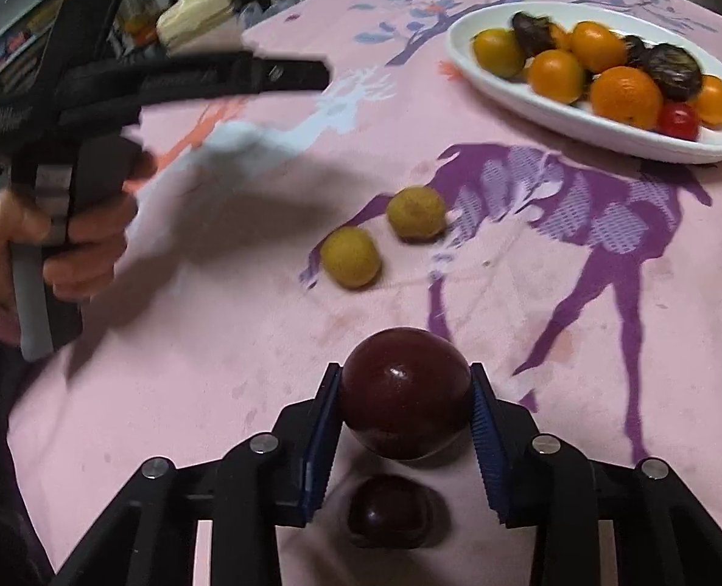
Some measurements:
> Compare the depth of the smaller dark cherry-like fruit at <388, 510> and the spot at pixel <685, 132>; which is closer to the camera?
The smaller dark cherry-like fruit at <388, 510>
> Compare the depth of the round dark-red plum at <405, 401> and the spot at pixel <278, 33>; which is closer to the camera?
The round dark-red plum at <405, 401>
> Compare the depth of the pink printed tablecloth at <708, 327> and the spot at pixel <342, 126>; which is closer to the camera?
The pink printed tablecloth at <708, 327>
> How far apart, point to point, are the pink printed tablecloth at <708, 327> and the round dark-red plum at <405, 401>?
13.5 cm
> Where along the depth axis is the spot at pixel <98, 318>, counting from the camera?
20.2 cm
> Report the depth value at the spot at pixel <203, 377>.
15.9 cm
